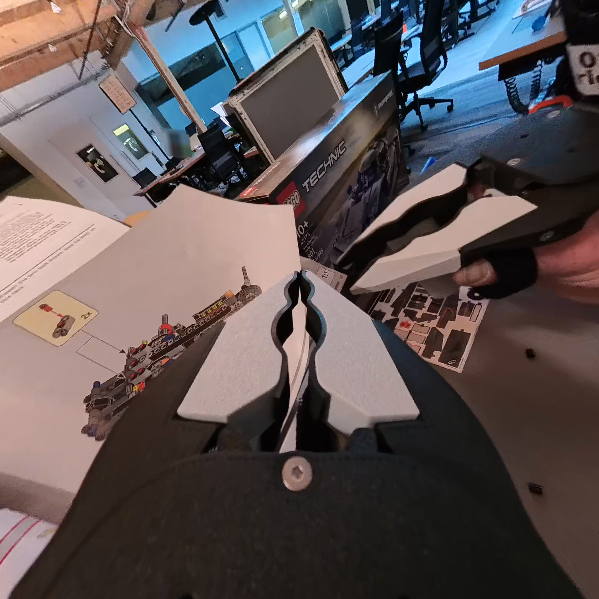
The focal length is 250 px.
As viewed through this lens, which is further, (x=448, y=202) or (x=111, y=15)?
(x=111, y=15)

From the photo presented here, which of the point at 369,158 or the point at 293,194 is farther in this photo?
the point at 369,158

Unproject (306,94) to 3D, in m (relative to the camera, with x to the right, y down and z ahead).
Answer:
(0.017, -0.488, 0.599)

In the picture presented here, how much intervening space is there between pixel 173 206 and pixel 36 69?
7.964m

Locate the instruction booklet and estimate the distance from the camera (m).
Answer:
[194, 259], 0.224 m

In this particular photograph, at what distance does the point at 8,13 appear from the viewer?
3729 millimetres

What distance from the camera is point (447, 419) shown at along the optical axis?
0.063 metres

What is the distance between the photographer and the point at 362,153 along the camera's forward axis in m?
0.416

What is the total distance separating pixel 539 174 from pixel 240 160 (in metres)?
4.459

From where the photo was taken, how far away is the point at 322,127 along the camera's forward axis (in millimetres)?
387

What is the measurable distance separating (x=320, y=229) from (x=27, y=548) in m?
0.366

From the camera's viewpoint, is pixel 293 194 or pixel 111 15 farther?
pixel 111 15

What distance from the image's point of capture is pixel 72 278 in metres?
0.189

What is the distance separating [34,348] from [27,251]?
0.359ft

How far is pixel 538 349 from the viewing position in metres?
0.297

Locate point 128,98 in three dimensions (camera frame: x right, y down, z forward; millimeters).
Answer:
(-2128, -2501, 3131)

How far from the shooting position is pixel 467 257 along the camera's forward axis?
0.441 ft

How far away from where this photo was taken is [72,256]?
0.210m

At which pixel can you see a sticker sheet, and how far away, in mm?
(431, 324), 378 mm
